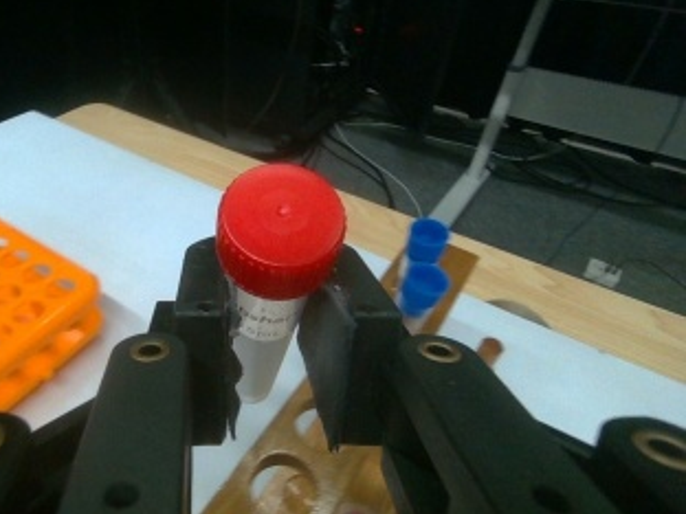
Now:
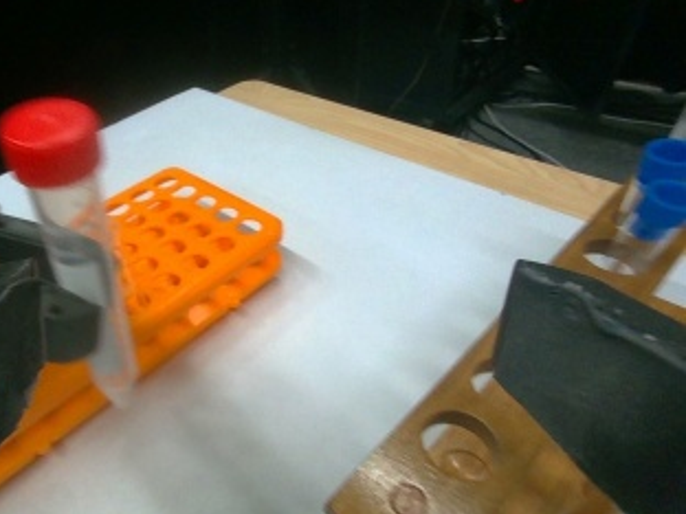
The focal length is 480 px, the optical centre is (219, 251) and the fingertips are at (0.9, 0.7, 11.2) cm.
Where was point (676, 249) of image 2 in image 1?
[433, 326]
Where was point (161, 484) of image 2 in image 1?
out of view
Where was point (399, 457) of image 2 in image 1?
out of view
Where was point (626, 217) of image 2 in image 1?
[398, 290]
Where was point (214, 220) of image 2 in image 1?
[25, 279]
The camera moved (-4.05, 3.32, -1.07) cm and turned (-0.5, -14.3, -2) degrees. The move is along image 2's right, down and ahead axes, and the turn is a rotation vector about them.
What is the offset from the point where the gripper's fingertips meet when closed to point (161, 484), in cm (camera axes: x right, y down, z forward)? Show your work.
Same point in image 1: out of view, so can't triangulate
Depth by eye ≈ 23.9 cm
Right of the camera = (x - centre x) × depth / focal length = (161 - 219) × 23.9 / 480 = -2.9 cm
Down from the camera = (y - centre y) × depth / focal length = (484 - 251) × 23.9 / 480 = 11.6 cm
Offset = (right, down, depth) - fingertips = (-2.9, 11.6, 23.9) - (0.9, 0.7, 11.2) = (-3.8, 10.9, 12.7) cm
If I closed now, would that point be between the fingertips? no
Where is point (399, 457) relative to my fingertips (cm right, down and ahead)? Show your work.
Same point in image 1: out of view, so can't triangulate
Depth by eye ≈ 14.9 cm
Right of the camera = (x - centre x) × depth / focal length = (399 - 219) × 14.9 / 480 = 5.6 cm
Down from the camera = (y - centre y) × depth / focal length = (457 - 251) × 14.9 / 480 = 6.4 cm
Offset = (right, down, depth) - fingertips = (5.6, 6.4, 14.9) - (0.9, 0.7, 11.2) = (4.7, 5.7, 3.7) cm
If I closed now, would that point be between the fingertips? no
